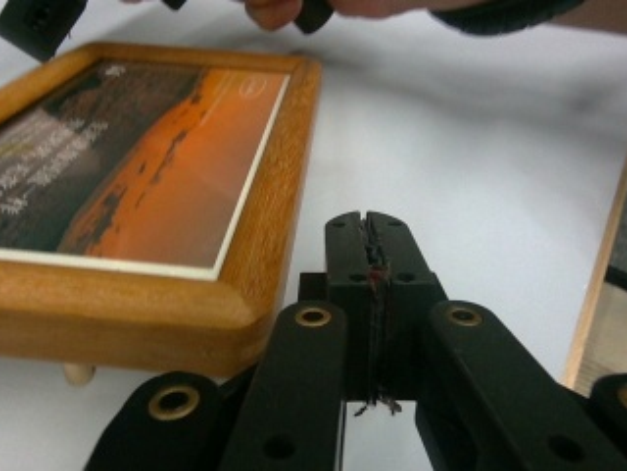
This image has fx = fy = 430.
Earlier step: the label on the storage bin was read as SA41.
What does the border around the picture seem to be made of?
It seems to be made of wood.

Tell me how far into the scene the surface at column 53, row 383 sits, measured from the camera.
around 5in

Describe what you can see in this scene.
A framed picture with orange and dark areas and some white writing lies on a white surface at the left. A black gripper with its jaws together reaches in from the bottom. Part of a hand and some black parts show at the top edge.

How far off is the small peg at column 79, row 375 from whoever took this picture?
around 5in

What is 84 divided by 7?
84 divided by 7 is 12.

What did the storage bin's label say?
The storage bin's label said SA41.

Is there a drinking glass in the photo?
No, there is no drinking glass in view.

